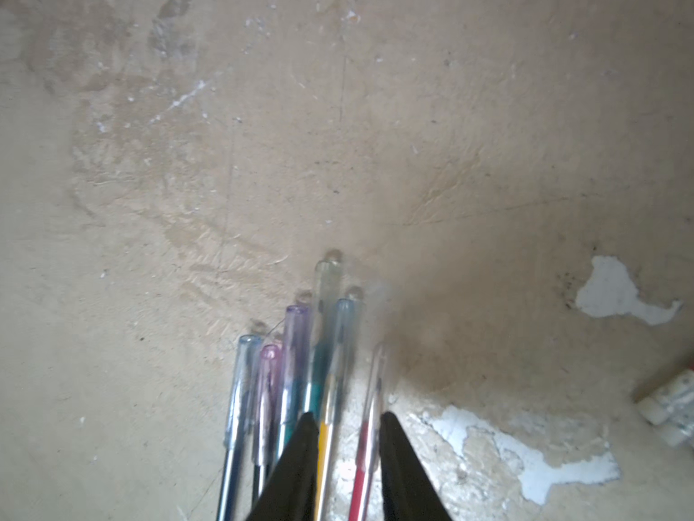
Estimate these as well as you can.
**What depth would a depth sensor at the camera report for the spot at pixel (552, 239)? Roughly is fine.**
Roughly 4in.

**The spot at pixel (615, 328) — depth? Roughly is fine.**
Roughly 4in.

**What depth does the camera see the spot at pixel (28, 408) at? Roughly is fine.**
Roughly 7in.

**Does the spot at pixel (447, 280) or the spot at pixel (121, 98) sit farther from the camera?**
The spot at pixel (121, 98).

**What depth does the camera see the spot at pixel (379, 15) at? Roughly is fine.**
Roughly 5in.

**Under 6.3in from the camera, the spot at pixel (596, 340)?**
Yes.

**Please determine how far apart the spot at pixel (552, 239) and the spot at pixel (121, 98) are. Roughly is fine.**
Roughly 8in.

